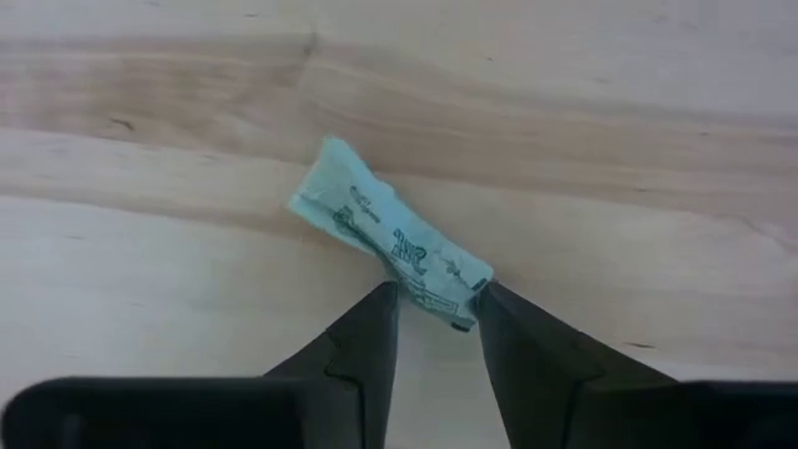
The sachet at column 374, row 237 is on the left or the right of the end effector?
My answer: left.

